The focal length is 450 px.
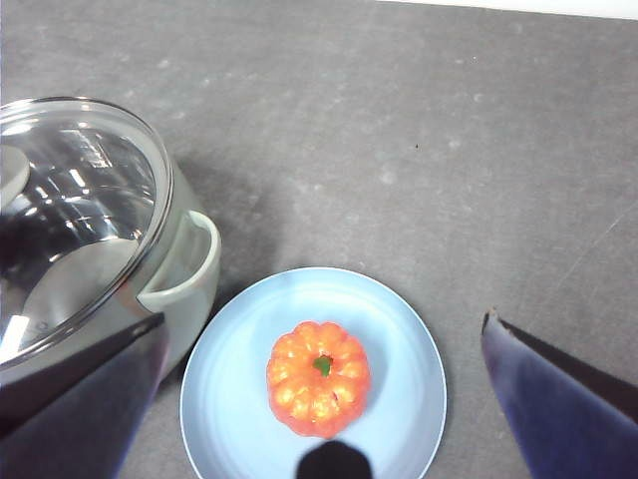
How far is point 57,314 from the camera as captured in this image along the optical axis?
390 mm

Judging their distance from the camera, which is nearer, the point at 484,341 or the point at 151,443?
the point at 484,341

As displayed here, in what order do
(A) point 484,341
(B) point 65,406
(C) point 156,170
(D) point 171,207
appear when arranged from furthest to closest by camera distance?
1. (C) point 156,170
2. (D) point 171,207
3. (A) point 484,341
4. (B) point 65,406

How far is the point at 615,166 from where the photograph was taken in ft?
1.51

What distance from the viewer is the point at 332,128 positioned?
0.52 m

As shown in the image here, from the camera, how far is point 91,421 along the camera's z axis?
0.09 metres

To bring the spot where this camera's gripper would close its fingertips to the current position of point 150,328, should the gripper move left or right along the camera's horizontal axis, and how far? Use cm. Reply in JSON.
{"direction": "left", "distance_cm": 4.4}

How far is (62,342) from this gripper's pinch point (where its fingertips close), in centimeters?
19.3

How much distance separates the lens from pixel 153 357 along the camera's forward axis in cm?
11.5

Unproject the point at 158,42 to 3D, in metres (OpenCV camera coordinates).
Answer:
(-0.240, -0.278, 0.642)

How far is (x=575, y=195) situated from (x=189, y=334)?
38.2cm

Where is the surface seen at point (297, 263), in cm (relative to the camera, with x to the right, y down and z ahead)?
(-2.8, 2.4, 42.3)

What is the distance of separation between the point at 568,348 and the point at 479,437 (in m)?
0.10

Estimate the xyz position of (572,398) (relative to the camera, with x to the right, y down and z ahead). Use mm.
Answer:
(50, 32, 91)

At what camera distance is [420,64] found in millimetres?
576

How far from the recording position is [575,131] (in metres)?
0.49

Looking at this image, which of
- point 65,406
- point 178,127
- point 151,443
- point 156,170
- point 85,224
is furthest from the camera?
point 178,127

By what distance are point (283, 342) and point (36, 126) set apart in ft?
0.88

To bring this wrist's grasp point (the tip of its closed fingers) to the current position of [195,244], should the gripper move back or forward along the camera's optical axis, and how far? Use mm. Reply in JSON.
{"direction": "forward", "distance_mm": 181}

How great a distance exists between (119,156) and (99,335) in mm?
166

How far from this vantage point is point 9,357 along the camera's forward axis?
0.790 ft

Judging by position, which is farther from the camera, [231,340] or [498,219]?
[498,219]

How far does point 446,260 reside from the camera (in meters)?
0.41

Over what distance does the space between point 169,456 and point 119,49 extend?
1.813 ft

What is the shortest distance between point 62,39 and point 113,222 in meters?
0.42

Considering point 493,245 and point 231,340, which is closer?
point 231,340

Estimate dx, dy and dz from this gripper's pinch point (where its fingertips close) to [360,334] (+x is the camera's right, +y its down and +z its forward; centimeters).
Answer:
(2.8, 5.5, 24.4)
